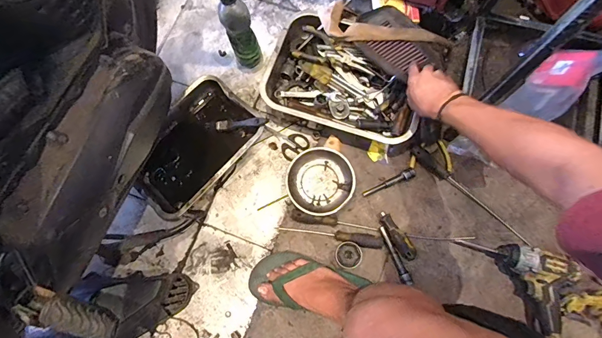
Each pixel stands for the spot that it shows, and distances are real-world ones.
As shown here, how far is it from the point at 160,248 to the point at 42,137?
39.9 centimetres

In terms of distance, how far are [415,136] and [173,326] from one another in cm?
65.9

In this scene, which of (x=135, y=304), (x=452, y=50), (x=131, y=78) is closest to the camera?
(x=131, y=78)

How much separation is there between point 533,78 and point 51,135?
0.930 m

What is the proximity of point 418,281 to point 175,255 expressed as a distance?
52.6 centimetres

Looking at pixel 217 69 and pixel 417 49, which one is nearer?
pixel 417 49

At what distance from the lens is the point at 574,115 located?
0.774m

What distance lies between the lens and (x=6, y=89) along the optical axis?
39.4cm

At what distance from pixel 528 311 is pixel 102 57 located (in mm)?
863

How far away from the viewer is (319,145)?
78.9 centimetres

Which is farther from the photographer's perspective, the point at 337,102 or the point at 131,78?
the point at 337,102

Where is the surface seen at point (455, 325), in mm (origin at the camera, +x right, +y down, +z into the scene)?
(121, 123, 265)

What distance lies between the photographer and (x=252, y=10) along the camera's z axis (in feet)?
2.958

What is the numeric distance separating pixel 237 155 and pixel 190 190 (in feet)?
0.490

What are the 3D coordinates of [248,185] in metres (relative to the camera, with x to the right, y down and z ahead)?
(-0.123, 0.038, 0.789)

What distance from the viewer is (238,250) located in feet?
2.468

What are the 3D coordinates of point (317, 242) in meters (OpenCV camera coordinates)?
(0.036, 0.160, 0.732)

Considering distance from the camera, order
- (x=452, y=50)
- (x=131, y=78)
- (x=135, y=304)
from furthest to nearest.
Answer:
1. (x=452, y=50)
2. (x=135, y=304)
3. (x=131, y=78)

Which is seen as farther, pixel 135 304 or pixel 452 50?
pixel 452 50

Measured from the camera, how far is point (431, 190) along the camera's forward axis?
29.47 inches

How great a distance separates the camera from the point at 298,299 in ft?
2.095

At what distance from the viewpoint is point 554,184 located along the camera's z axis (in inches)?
15.11

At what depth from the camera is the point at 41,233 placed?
42.0cm
